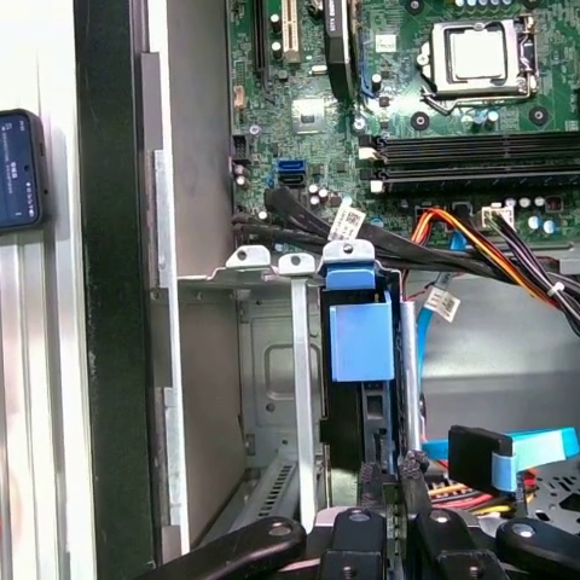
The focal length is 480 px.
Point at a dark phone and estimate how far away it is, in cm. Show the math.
Pixel: (6, 169)
Endpoints: (11, 110), (11, 230)
Span in pixels = 230 - 110 = 120 px
Physical span ~ 7.9 cm
Depth = focal length * physical span / span in pixels = 480 * 7.9 / 120 = 31.6 cm
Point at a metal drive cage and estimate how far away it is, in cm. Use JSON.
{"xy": [303, 387], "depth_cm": 16.5}
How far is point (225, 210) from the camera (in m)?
0.28
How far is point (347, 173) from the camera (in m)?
0.30
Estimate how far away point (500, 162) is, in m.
0.30
